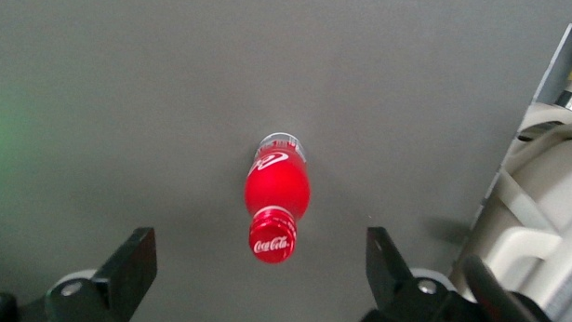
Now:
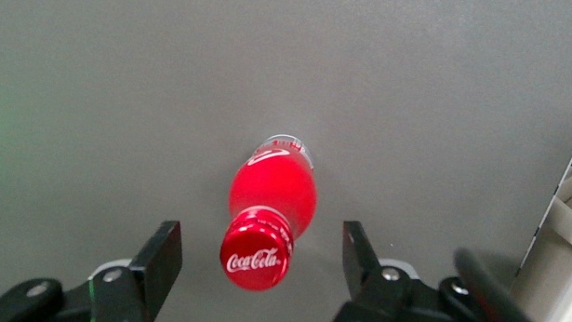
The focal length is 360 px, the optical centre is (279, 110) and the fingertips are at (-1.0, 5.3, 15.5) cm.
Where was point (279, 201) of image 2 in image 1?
[285, 200]
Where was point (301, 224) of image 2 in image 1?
[300, 211]
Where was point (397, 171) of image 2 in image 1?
[374, 159]
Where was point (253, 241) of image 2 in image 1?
[270, 232]
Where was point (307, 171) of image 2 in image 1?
[302, 169]
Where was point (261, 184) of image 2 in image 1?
[271, 189]
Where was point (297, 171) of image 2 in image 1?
[296, 172]
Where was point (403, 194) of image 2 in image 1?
[379, 177]
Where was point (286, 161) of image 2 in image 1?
[287, 165]
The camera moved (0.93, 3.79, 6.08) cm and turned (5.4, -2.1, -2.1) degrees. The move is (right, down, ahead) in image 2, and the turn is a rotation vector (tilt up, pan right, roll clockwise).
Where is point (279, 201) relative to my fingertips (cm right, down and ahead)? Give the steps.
Match in image 1: (285, 200)
Lens distortion: small
Corrected for the turn = (285, 200) rotated by (-5.4, 2.1, 2.1) degrees = (295, 238)
Shift in y = 238 - 201 = 37 px
Pixels from centre = 238 - 110 = 128 px
Depth = (focal length · move down - pixels from centre · move ahead) / shift = (360 · 3.79 - 128 · 6.08) / 37 = (1364.4 - 778.24) / 37 = 586.16 / 37 = 15.8 cm
Right of the camera = (x - centre x) · depth / focal length = (279 - 279) · 15.8 / 360 = 0.0 cm
Down from the camera = (y - centre y) · depth / focal length = (201 - 110) · 15.8 / 360 = 4.0 cm
From the fingertips = (right, down, depth) - fingertips = (0.0, 4.0, 15.8) - (-1.0, 5.3, 15.5) = (1.0, -1.3, 0.3) cm
If I closed now, would that point be between the fingertips? maybe
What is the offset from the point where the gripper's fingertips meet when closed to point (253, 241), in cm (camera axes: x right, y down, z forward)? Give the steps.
Match in image 1: (270, 232)
Lens distortion: small
Corrected for the turn = (270, 232) rotated by (-5.4, 2.1, 2.1) degrees = (278, 271)
Shift in y = 271 - 241 = 30 px
Pixels from centre = 271 - 110 = 161 px
Depth = (focal length · move down - pixels from centre · move ahead) / shift = (360 · 3.79 - 161 · 6.08) / 30 = (1364.4 - 978.88) / 30 = 385.52 / 30 = 12.9 cm
Right of the camera = (x - centre x) · depth / focal length = (253 - 279) · 12.9 / 360 = -0.9 cm
Down from the camera = (y - centre y) · depth / focal length = (241 - 110) · 12.9 / 360 = 4.7 cm
From the fingertips = (right, down, depth) - fingertips = (-0.9, 4.7, 12.9) - (-1.0, 5.3, 15.5) = (0.1, -0.6, -2.6) cm
If I closed now, would that point be between the fingertips? maybe
